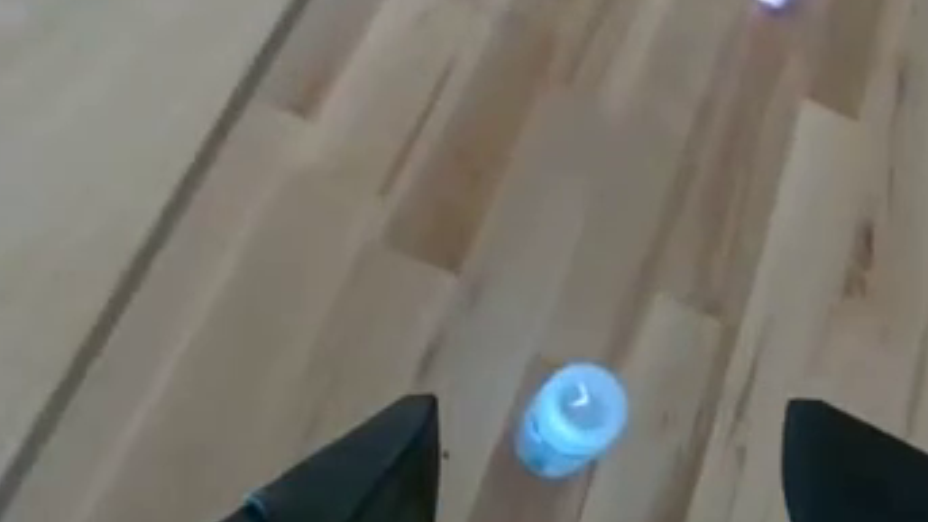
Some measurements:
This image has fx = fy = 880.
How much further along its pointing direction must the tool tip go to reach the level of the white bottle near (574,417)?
18.9 centimetres
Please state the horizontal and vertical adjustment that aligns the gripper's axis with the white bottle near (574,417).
left 0.1 centimetres, down 9.8 centimetres
